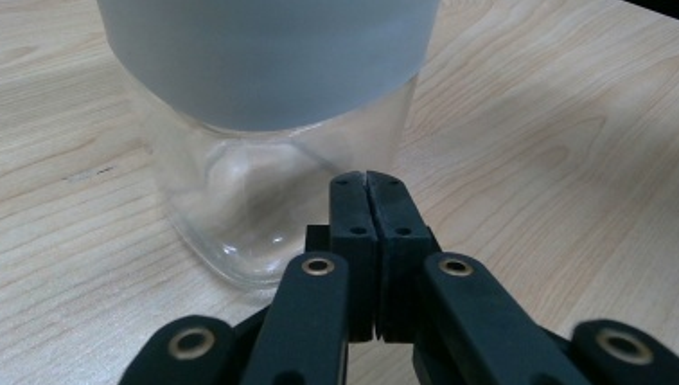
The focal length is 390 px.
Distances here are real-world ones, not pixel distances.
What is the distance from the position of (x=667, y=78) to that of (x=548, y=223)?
210 millimetres

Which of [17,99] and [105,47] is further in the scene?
[105,47]

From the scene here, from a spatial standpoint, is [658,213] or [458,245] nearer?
[458,245]

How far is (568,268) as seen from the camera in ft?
0.51

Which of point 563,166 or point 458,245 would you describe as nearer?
point 458,245

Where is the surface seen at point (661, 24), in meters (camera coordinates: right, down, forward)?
(0.295, -0.154, 0.360)

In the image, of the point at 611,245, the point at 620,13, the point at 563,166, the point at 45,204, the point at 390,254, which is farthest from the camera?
the point at 620,13

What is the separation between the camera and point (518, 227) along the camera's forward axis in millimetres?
168

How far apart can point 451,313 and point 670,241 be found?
0.564 feet

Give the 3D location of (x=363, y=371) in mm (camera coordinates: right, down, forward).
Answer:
(7, 54, 119)

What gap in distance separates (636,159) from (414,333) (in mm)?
203

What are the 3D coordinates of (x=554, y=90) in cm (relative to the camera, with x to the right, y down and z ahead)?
(13.8, -6.6, 25.2)

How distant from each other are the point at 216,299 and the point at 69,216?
0.07 meters

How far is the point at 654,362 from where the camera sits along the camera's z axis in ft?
0.17

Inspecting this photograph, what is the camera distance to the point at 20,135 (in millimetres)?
164

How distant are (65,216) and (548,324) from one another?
0.586 feet

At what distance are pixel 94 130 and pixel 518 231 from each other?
0.633 ft

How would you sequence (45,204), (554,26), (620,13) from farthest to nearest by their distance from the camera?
(620,13)
(554,26)
(45,204)

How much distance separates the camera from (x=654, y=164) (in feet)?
0.69

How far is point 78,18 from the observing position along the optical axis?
0.24 meters

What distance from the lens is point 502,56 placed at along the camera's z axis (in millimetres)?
275

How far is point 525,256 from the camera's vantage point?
0.517 feet

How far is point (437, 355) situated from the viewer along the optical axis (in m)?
0.07
